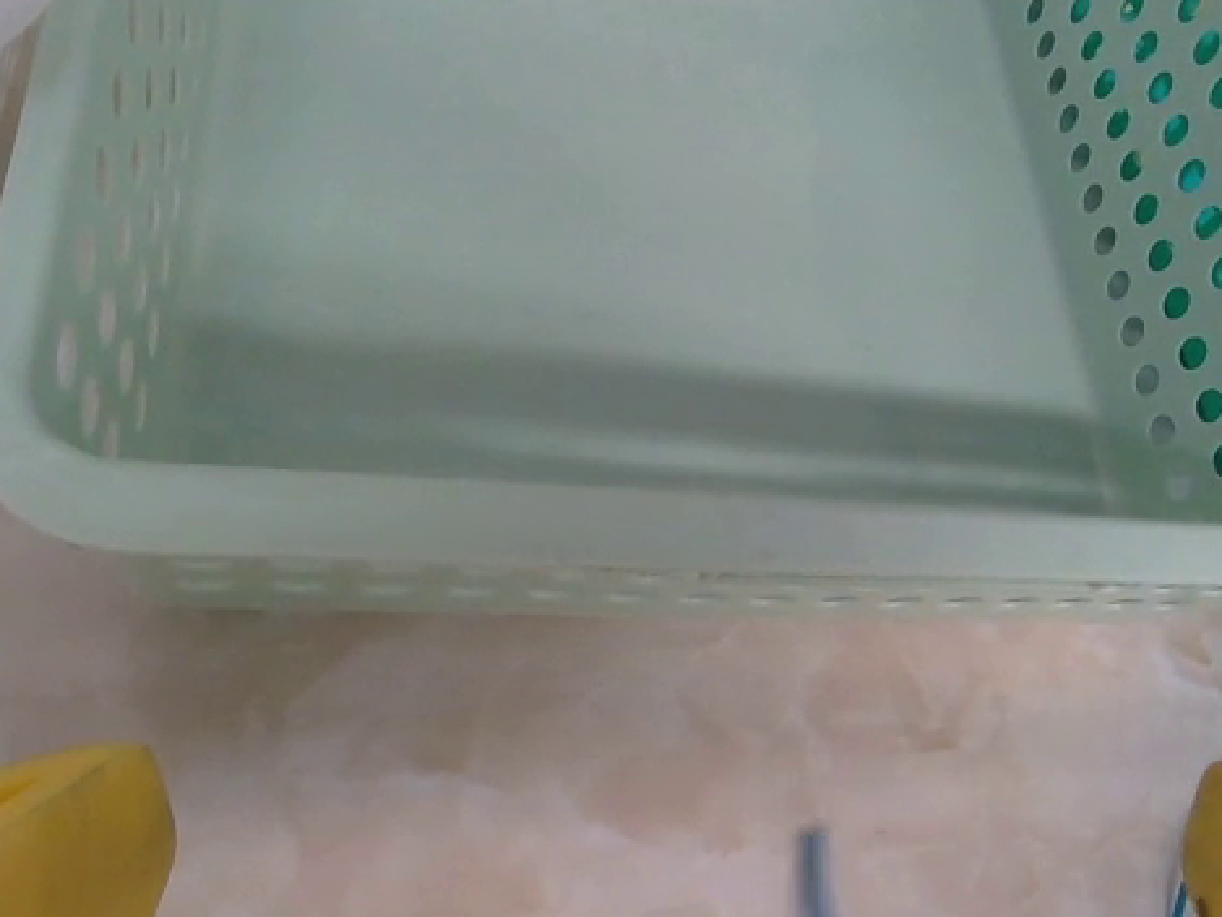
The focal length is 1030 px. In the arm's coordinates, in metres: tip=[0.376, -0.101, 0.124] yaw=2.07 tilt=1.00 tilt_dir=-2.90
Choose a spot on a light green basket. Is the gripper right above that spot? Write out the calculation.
Light green basket: pixel (637, 527)
Where the gripper would land: (450, 888)
Offset right in the picture ≈ 0.005 m
Offset up in the picture ≈ 0.038 m
Picture right, in the arm's axes = (cos(yaw), sin(yaw)) = (cos(2.07), sin(2.07)) = (-0.479, 0.878)
Picture up, in the arm's axes = (-sin(yaw), cos(yaw)) = (-0.878, -0.479)
Move = offset right × picture right + offset up × picture up = 0.005 × (-0.479, 0.878) + 0.038 × (-0.878, -0.479) = (-0.036, -0.014) m
Goal = tip + move = (0.376, -0.101) + (-0.036, -0.014) = (0.340, -0.115) m
Distance to move = √((-0.036)² + (-0.014)²) = 0.039 m
Lined up (within 0.02 m)? 0.039 ≥ 0.02, so no
